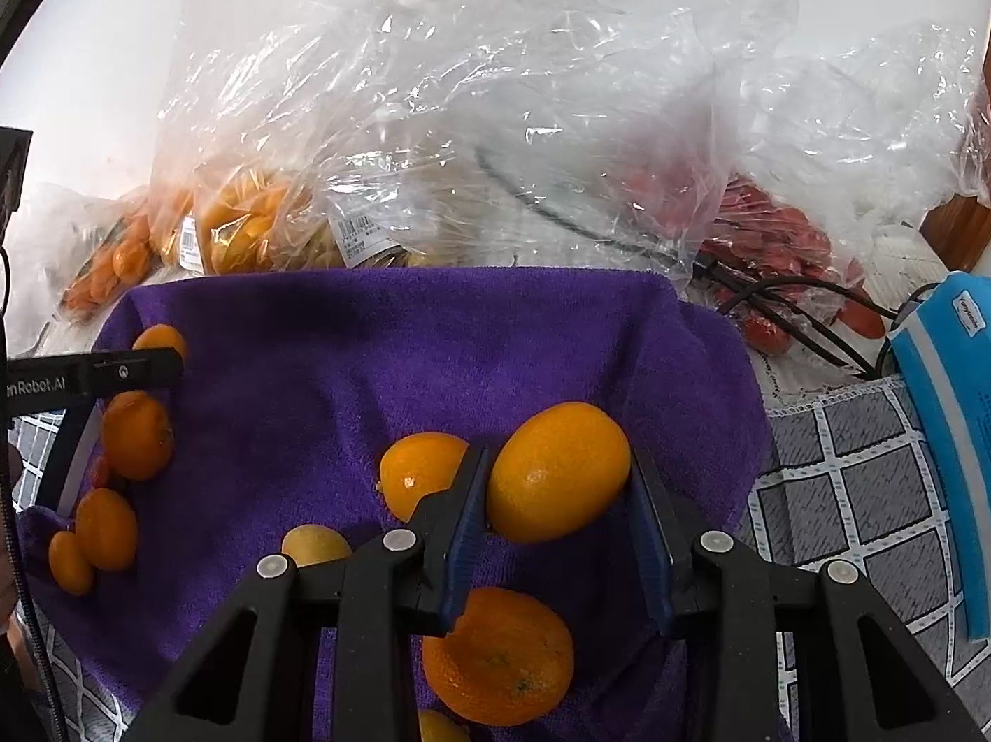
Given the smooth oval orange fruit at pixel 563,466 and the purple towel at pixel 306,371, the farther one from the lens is the purple towel.
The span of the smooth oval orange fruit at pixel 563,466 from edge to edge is 4.1 centimetres.
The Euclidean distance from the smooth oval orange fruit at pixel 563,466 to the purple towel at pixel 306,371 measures 13.8 centimetres.
